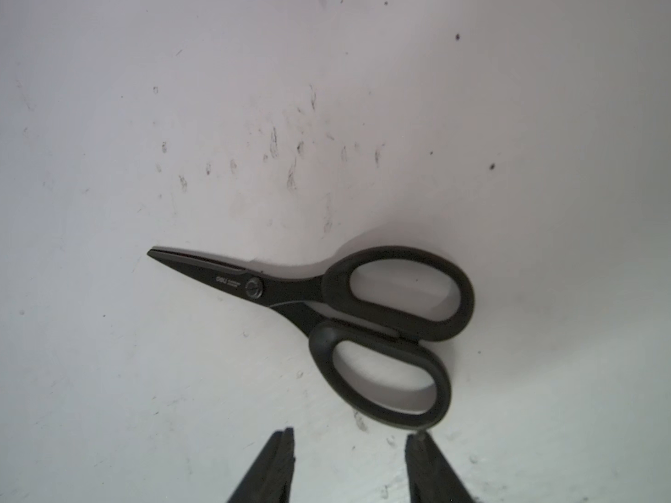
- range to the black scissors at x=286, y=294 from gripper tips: 0.072 metres
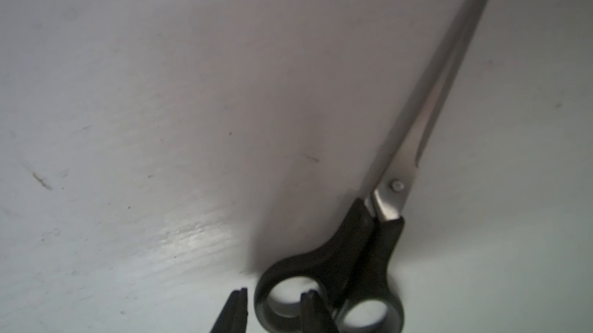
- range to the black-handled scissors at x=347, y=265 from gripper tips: 0.033 metres
